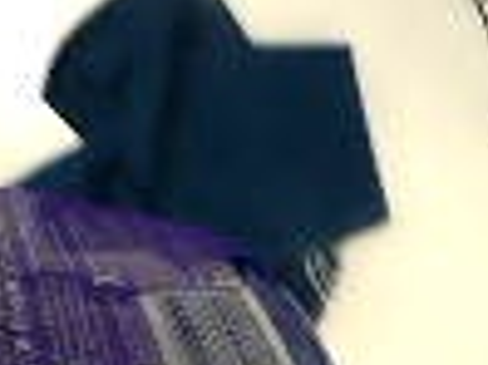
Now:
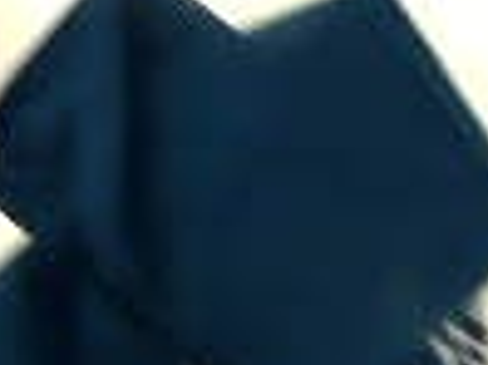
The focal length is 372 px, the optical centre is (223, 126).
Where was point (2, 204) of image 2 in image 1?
[67, 115]
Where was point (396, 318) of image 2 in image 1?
[287, 244]
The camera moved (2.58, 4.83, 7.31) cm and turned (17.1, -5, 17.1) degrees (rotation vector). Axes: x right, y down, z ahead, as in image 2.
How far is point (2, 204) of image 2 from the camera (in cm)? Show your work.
In image 1: (67, 115)
Lens distortion: too large to triangulate
Estimated depth ≈ 13.8 cm
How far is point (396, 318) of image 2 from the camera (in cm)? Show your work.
In image 1: (287, 244)
Lens distortion: too large to triangulate
Estimated depth ≈ 10.7 cm
